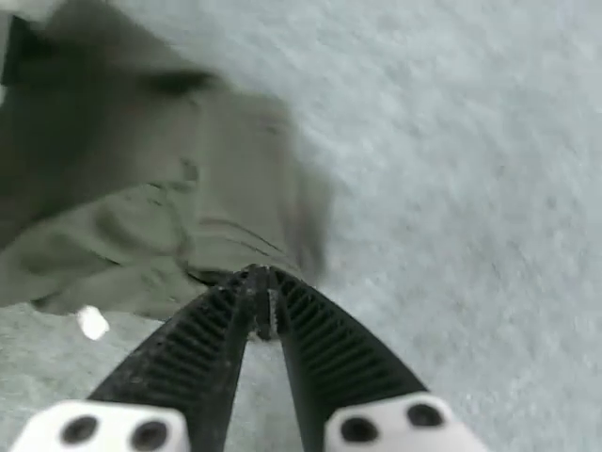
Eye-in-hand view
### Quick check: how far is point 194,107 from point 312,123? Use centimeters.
6.3 centimeters

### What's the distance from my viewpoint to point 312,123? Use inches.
9.1 inches

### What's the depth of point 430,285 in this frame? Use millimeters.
269 millimeters

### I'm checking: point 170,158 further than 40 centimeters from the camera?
No

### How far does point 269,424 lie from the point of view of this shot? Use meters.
0.272 meters

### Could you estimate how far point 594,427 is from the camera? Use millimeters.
329 millimeters

